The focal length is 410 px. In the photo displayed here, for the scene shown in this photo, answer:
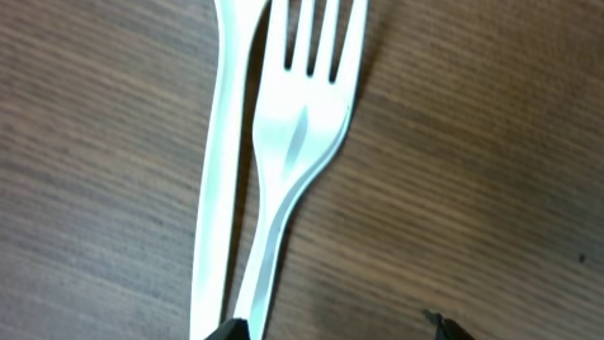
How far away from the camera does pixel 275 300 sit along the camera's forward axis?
13.5cm

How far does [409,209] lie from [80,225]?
0.358 ft

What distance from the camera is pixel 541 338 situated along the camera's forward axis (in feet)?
0.392

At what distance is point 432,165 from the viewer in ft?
0.381

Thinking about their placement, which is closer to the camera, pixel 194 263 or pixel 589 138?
pixel 589 138

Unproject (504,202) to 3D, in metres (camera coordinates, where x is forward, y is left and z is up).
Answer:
(0.114, -0.059, -0.009)

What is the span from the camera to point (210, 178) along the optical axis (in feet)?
0.428

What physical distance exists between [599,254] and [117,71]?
15.4cm

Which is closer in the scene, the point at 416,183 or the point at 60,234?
the point at 416,183

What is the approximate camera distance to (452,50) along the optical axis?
110mm

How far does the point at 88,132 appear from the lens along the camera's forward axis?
13.8 centimetres

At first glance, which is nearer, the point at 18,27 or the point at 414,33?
the point at 414,33

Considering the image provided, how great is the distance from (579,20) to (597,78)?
0.052 ft

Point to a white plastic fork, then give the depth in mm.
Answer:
(302, 128), 118 mm

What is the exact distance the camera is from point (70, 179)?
0.142 metres

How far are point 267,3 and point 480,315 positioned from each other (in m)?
0.111

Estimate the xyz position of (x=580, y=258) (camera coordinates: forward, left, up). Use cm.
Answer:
(11.2, -8.2, -2.6)

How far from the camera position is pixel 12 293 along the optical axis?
0.157 m
